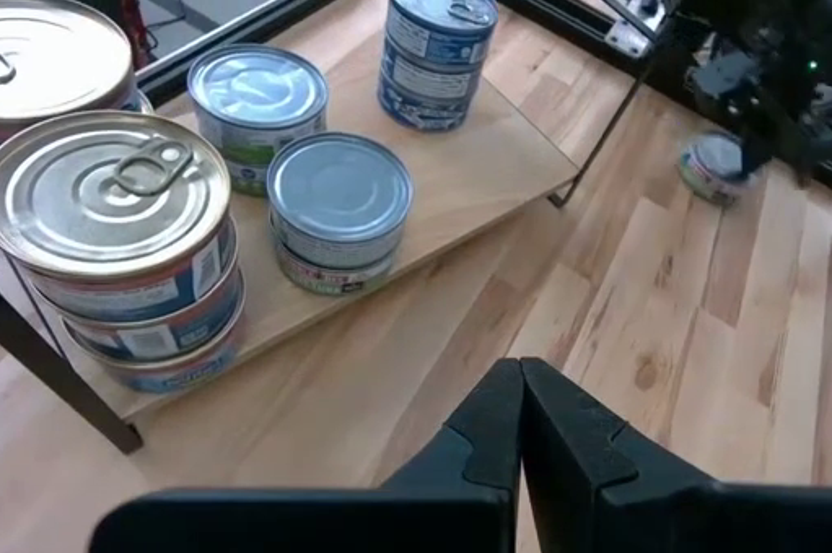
Operator: Suppose the silver-lidded tin near (101, 191) gets bumped leftward in the photo. Does that move it toward the centre?
Options: no | yes
Robot: no
Operator: Which vertical rule-of-thirds line is the silver-lidded tin near (101, 191) farther from: left or right?
Options: right | left
Robot: right
